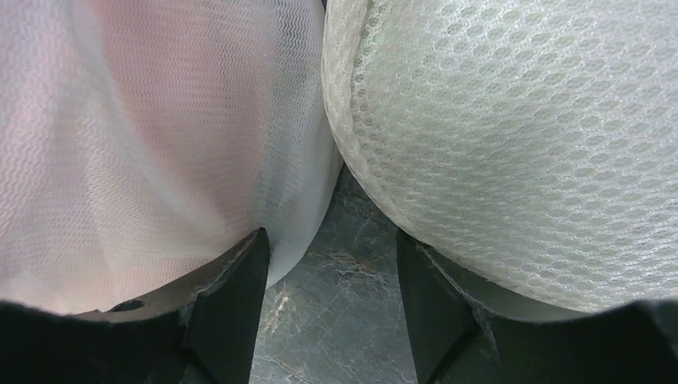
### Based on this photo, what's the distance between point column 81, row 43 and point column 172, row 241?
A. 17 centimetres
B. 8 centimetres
B

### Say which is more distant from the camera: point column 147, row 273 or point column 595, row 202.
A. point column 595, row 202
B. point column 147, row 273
B

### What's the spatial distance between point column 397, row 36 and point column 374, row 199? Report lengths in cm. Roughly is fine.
6 centimetres

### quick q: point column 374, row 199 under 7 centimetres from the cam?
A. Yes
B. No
B

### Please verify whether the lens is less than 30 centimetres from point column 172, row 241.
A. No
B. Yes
B

